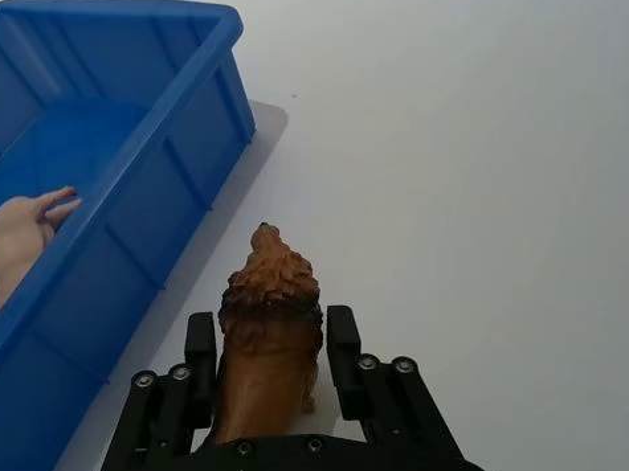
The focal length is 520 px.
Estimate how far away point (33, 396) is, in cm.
18.3
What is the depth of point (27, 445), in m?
0.19
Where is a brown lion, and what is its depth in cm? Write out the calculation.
Location: (272, 316)
Edges: (223, 332), (322, 338)
Apparent size = sqrt((322 - 223)^2 + (338 - 332)^2) = 99 px
Actual size: about 3.1 cm
Depth = focal length * actual size / apparent size = 520 * 3.1 / 99 = 16.3 cm
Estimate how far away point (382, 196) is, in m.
0.24
